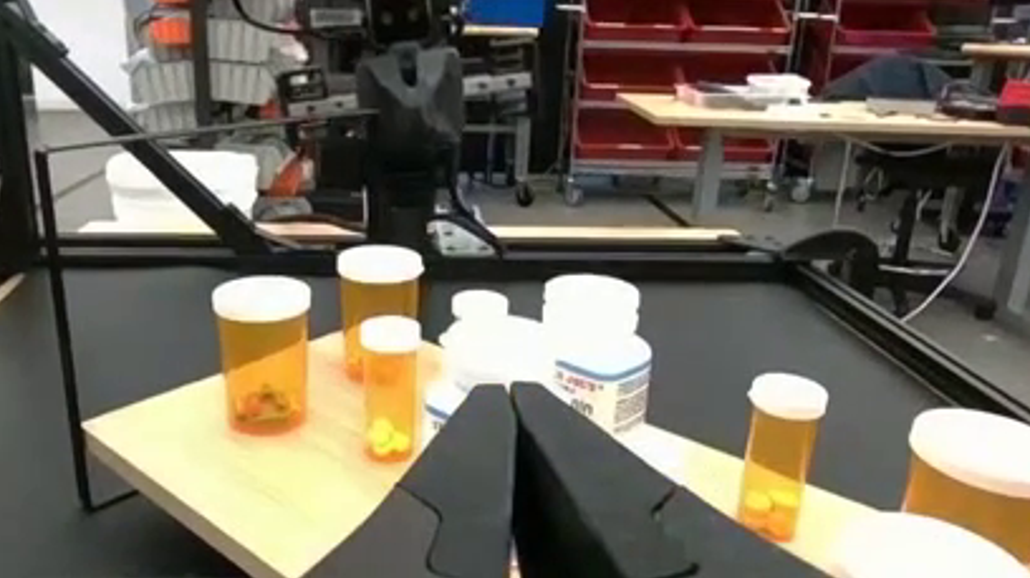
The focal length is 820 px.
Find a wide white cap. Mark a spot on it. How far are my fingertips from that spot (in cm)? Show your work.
Where the fingertips would meet: at (506, 413), depth ≈ 10.9 cm
Wide white cap: at (902, 548), depth ≈ 21.2 cm
Ahead = object depth − fingertip depth = 21.2 − 10.9 = 10.3 cm
Right of the fingertips ≈ 11.4 cm
Down from the fingertips ≈ 5.4 cm
Distance = √(ahead² + right² + down²) = √(10.3² + 11.4² + 5.4²) = 16.3 cm
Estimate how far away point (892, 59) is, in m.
3.176
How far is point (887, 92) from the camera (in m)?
3.125
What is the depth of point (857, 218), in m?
3.631
